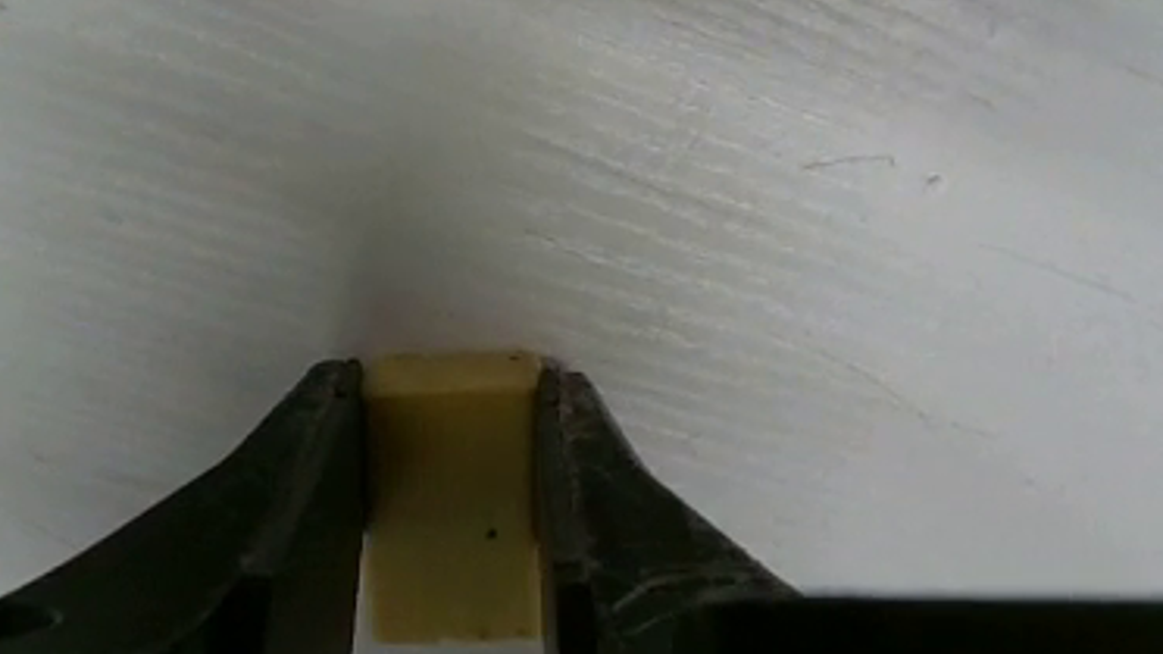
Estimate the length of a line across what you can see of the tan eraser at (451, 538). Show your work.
Actual size ~ 3.3 cm
Edge pixels: (451, 355), (451, 639)
Size in pixels = 639 - 355 = 284 px
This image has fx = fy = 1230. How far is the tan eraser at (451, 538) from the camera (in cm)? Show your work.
Depth = focal length * actual size / size in pixels = 1230 * 3.3 / 284 = 14.3 cm
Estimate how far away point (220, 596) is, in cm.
7.9
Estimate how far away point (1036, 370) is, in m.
0.15
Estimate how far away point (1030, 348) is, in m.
0.15
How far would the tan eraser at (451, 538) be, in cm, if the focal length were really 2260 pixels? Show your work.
Depth = focal length * actual size / size in pixels = 2260 * 3.3 / 284 = 26.3 cm
